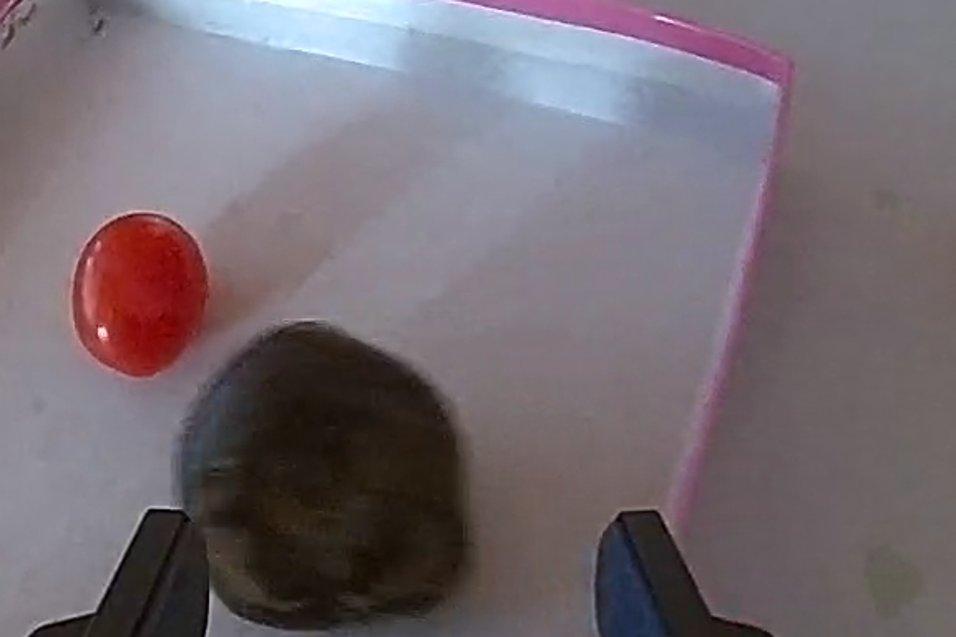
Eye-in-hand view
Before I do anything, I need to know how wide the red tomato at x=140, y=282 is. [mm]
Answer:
About 27 mm, judging by the image.
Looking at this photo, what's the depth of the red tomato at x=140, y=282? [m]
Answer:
I'd say 0.187 m.
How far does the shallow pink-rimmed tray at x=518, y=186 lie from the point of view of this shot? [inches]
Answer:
The shallow pink-rimmed tray at x=518, y=186 sits about 8.4 in away.
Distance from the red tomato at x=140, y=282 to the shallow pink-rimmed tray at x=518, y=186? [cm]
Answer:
I'd say 8.1 cm.
